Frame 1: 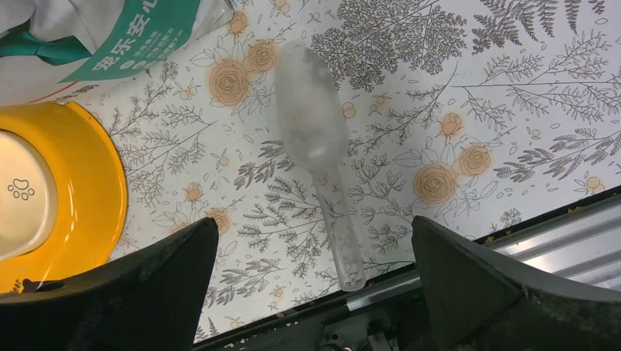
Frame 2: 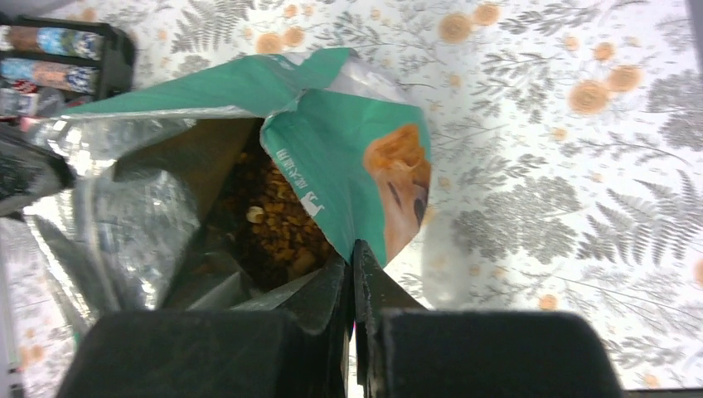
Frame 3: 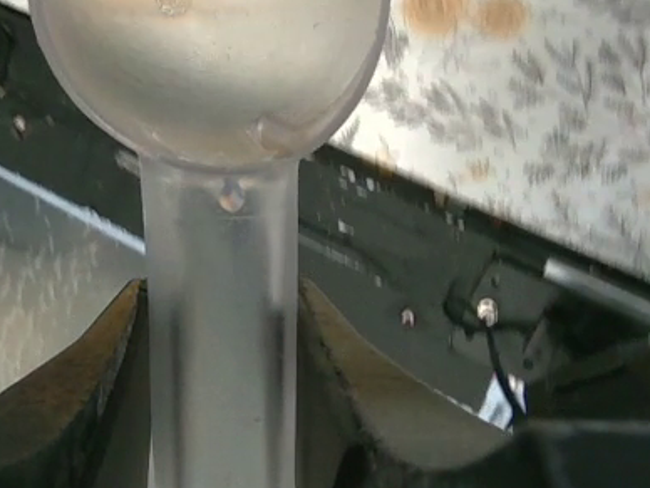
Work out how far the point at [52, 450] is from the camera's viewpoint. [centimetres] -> 6.5
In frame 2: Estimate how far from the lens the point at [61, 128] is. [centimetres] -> 13.6
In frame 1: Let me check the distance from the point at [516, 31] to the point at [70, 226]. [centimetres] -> 45.3
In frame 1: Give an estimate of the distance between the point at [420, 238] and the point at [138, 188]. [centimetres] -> 32.3
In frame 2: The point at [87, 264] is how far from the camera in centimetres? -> 14.0
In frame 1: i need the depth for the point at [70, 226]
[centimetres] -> 33.7
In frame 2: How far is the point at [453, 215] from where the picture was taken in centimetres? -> 46.1
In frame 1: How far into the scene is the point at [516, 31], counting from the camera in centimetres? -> 29.2
